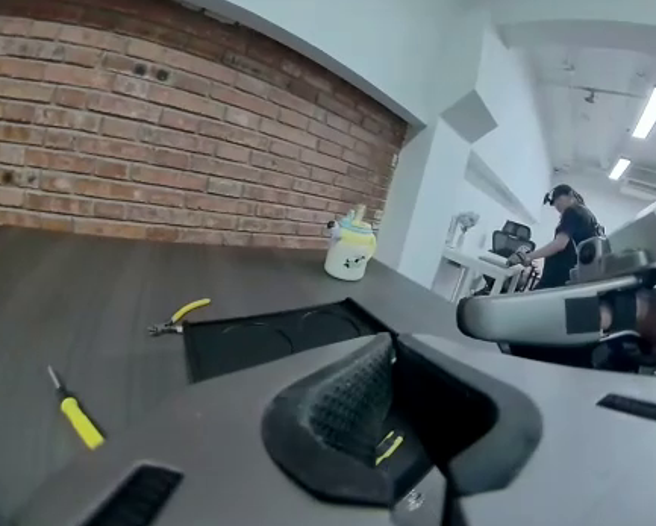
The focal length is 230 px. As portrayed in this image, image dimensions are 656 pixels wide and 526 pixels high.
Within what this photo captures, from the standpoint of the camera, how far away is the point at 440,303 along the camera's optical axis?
0.60 meters

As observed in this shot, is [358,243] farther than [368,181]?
No

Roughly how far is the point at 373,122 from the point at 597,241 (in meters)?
1.02

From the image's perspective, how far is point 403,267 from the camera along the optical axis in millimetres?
1114

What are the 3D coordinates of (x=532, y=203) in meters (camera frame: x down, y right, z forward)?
(-0.858, 3.209, 2.608)

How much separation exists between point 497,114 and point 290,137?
1.09 meters

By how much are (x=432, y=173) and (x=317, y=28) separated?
2.608 feet

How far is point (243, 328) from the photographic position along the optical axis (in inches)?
10.95

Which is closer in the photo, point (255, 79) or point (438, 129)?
point (255, 79)

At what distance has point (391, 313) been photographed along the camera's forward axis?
1.701 feet

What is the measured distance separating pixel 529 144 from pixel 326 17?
2.87 m

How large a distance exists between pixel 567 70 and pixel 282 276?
3.27 meters

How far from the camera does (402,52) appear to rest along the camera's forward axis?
2.175ft

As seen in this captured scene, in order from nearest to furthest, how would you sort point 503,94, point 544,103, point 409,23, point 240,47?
point 240,47
point 409,23
point 503,94
point 544,103

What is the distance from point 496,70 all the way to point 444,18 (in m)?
0.39

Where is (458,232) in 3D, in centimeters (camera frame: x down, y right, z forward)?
(-22.5, 103.8, 162.4)

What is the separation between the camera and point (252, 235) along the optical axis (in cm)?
85.1

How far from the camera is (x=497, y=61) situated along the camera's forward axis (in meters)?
0.67

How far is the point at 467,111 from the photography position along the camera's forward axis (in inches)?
31.57

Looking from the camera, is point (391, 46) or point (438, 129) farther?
point (438, 129)

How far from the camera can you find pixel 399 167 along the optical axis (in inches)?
41.32

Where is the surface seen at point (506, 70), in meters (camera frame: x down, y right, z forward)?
(-1.079, 0.952, 0.738)

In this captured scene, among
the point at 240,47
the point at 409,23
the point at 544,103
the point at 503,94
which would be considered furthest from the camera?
the point at 544,103
